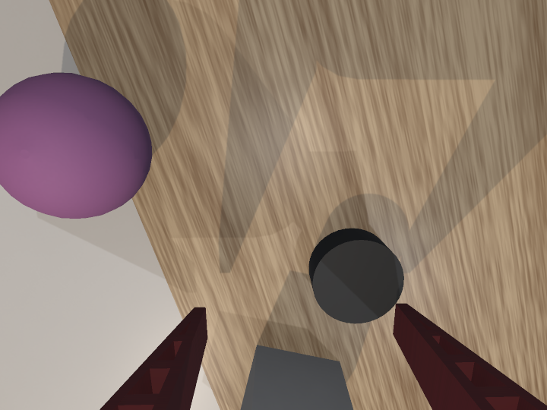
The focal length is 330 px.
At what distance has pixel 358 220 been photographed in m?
0.118

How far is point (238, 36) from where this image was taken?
0.104m

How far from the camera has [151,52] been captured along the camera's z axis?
0.345 ft

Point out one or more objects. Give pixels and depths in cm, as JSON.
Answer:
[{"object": "ball", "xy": [71, 146], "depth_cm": 7.5}, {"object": "cap", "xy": [355, 275], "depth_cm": 10.9}]

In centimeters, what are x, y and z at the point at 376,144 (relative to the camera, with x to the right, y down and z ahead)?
(3.5, -2.1, 11.2)

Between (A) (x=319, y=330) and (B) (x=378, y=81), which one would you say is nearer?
(B) (x=378, y=81)

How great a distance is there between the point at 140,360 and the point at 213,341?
3.2 cm

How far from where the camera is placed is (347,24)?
4.07 inches

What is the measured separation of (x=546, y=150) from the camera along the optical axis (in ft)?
0.370

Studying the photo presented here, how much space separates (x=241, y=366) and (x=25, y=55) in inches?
5.34

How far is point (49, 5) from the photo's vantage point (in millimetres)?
103

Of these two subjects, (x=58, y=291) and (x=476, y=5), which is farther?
(x=58, y=291)

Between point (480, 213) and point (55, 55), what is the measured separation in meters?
0.155

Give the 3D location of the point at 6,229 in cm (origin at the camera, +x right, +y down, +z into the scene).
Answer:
(-9.8, 0.9, 12.0)

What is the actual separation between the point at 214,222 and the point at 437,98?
8.7 centimetres

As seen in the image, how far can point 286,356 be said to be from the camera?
0.419ft

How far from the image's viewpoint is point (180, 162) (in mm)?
113

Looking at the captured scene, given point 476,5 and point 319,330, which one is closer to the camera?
point 476,5
